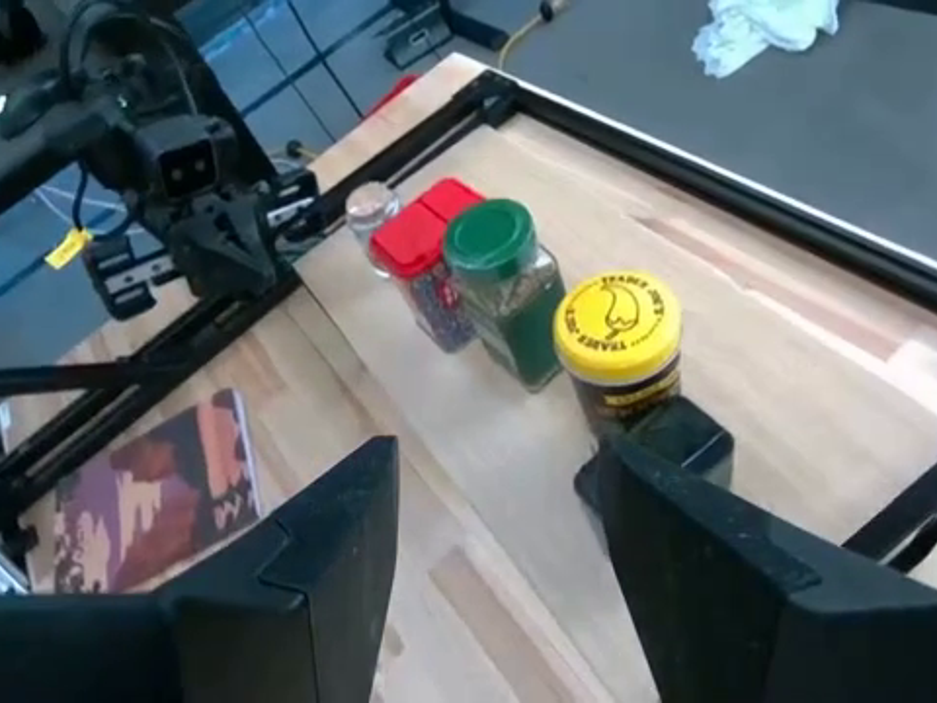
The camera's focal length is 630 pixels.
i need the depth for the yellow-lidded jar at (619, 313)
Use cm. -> 25.0 cm
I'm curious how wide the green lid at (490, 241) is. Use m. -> 0.043 m
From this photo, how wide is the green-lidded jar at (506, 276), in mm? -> 50 mm
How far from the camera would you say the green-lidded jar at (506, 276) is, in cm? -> 30.0 cm
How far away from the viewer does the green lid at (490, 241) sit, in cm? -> 30.2 cm
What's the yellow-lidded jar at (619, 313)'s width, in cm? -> 4.7 cm
